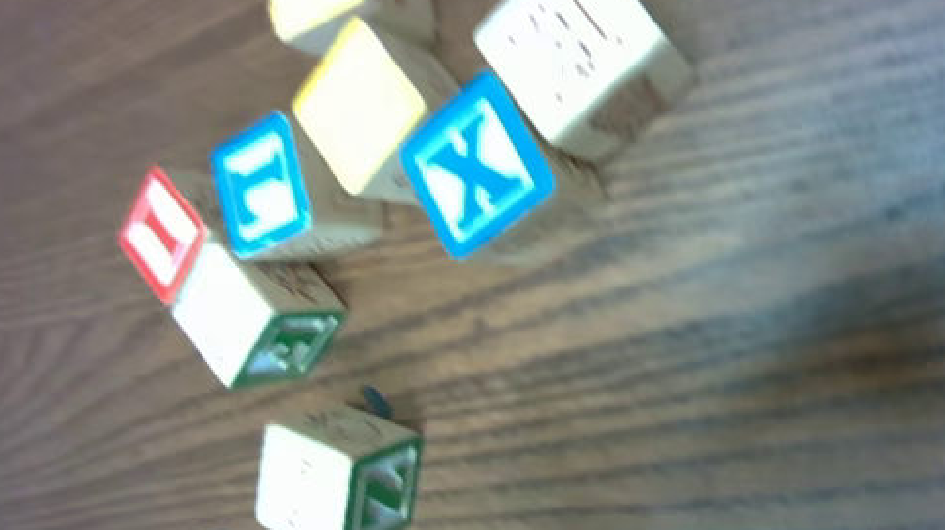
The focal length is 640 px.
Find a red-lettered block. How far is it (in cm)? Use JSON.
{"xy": [167, 231], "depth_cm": 18.3}
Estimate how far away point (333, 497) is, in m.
0.162
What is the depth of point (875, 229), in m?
0.132
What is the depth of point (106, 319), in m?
0.253
